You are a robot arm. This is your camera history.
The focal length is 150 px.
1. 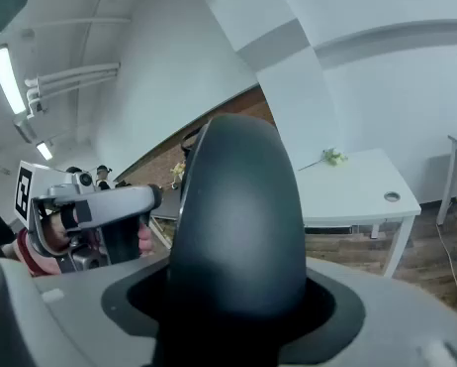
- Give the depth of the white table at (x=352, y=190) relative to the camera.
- approximately 52.7 cm
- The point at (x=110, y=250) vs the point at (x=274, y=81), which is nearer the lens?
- the point at (x=110, y=250)
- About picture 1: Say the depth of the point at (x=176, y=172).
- approximately 169.9 cm
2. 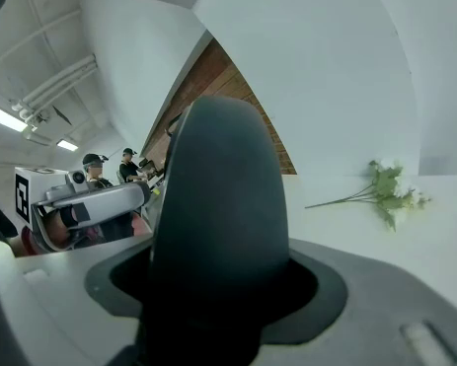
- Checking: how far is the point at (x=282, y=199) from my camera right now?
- approximately 8.6 cm
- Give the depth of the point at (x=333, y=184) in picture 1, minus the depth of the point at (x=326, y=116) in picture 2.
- 31.7 cm
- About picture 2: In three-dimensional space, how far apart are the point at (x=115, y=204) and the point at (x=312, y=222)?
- approximately 43.8 cm
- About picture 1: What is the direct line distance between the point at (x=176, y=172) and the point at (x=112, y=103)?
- approximately 173.4 cm
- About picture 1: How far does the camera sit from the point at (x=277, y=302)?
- approximately 6.6 cm
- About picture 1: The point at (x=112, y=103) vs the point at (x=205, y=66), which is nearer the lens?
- the point at (x=205, y=66)
